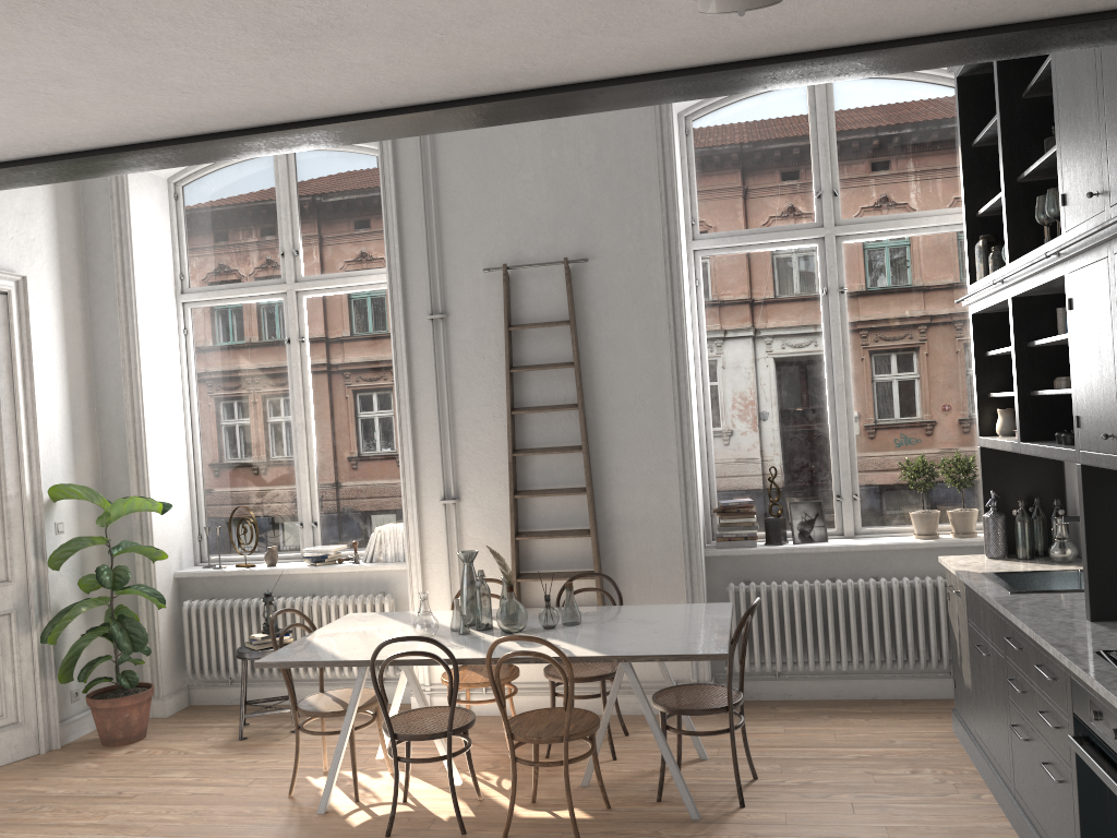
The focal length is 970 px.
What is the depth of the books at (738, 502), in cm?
609.1
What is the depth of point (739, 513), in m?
6.072
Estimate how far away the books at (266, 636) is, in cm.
612.6
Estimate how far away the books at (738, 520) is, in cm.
608.6
